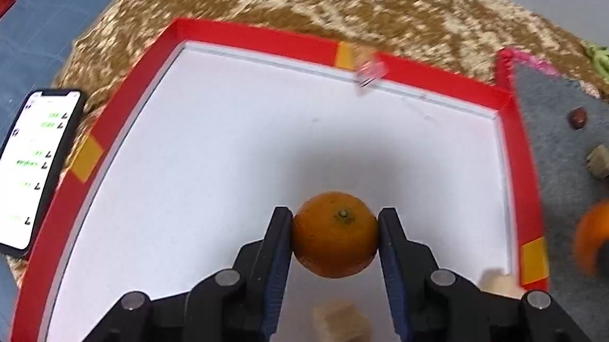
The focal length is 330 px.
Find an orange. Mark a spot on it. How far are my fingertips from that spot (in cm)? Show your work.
Where the fingertips would meet: pixel (334, 217), depth ~ 13.1 cm
Orange: pixel (335, 233), depth ~ 10.3 cm
Ahead = object depth - fingertip depth = 10.3 - 13.1 = -2.8 cm
Right of the fingertips ~ 0.0 cm
Down from the fingertips ~ -0.2 cm
Total distance = sqrt(ahead**2 + right**2 + down**2) = sqrt((-2.8)**2 + 0.0**2 + (-0.2)**2) = 2.8 cm
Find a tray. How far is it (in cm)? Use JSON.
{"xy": [516, 177], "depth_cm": 17.4}
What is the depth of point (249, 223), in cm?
14.8
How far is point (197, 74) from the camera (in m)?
0.19
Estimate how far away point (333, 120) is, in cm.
18.9
